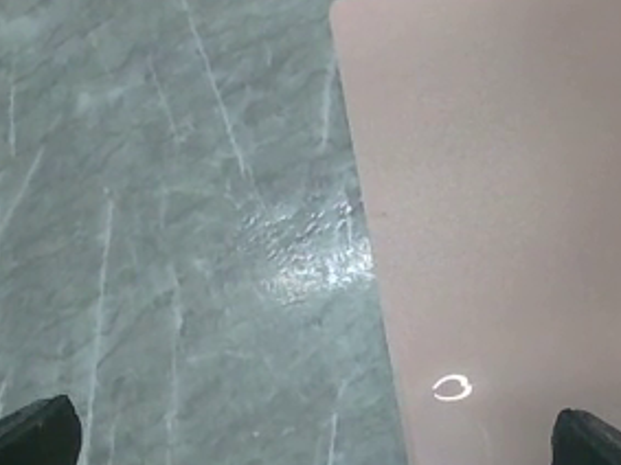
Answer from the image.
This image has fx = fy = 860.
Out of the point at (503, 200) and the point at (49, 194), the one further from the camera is the point at (49, 194).
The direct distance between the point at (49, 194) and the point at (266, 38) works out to 4.5 in.
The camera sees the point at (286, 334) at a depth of 13.5 in.
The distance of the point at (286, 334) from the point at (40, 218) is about 4.8 in.
